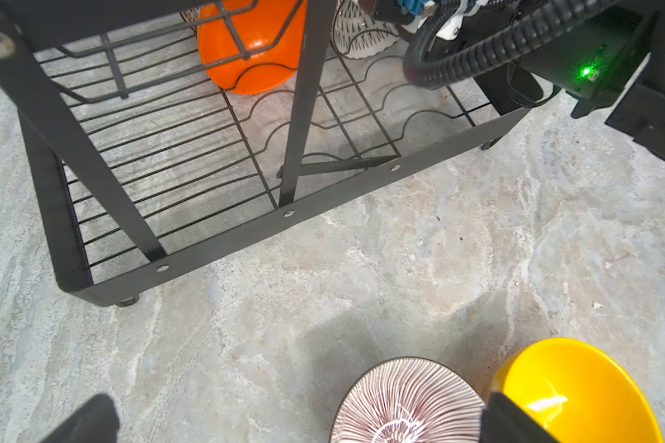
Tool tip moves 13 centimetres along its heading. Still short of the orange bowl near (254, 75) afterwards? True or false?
True
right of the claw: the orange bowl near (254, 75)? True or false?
False
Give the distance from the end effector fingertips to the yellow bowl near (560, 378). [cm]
28.2 centimetres
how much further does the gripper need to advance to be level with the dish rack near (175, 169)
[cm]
25.9 centimetres
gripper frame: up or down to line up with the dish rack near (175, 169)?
Down
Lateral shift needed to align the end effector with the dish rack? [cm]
11.0 centimetres left
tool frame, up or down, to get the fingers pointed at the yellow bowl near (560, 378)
Down
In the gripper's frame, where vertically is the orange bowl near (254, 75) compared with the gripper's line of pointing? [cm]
2.1 centimetres up
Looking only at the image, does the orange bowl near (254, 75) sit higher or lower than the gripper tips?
Higher
